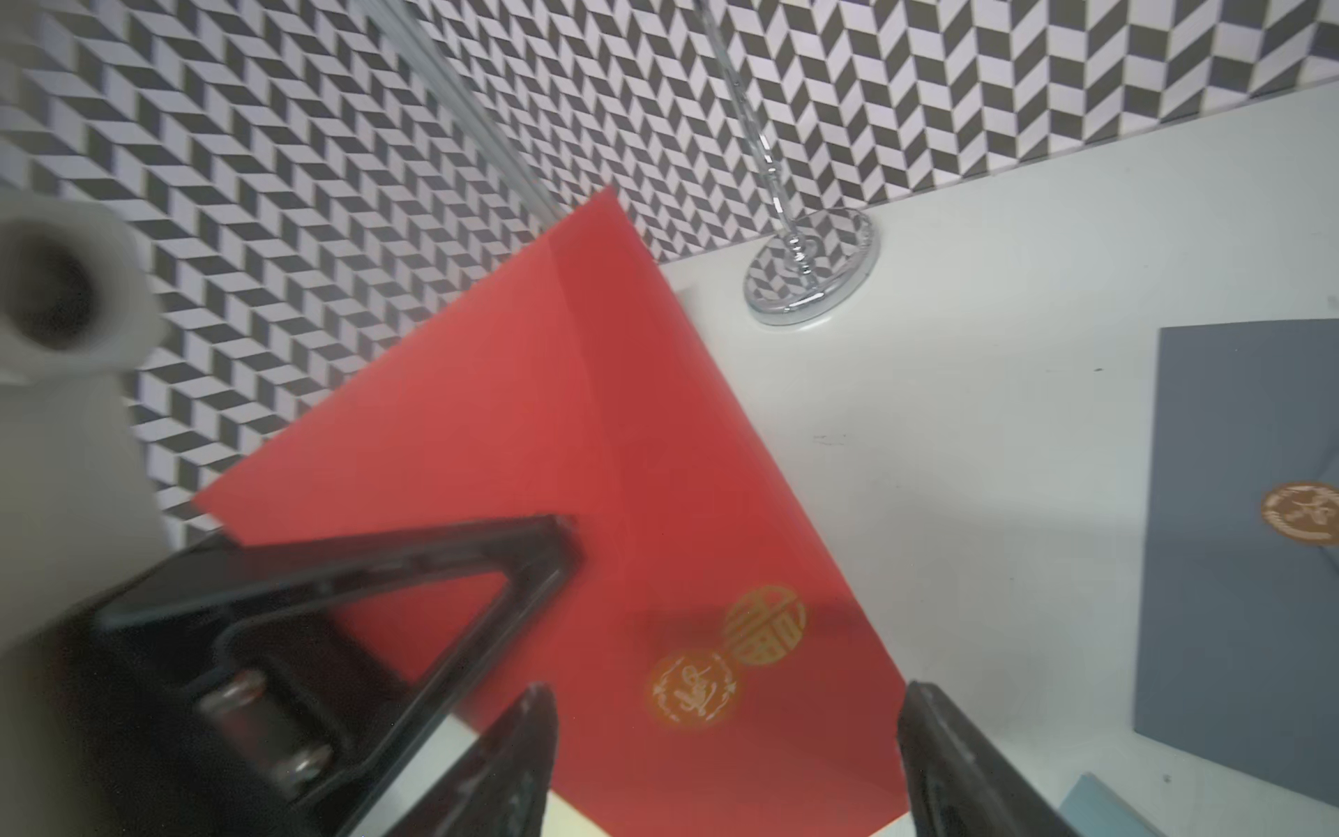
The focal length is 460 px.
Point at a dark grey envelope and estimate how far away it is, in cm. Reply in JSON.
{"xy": [1238, 614], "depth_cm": 19.7}
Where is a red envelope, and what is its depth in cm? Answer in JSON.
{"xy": [551, 402], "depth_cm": 10.0}
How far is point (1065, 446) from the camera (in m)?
0.269
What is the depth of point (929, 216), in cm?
43.7
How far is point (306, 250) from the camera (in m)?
0.515
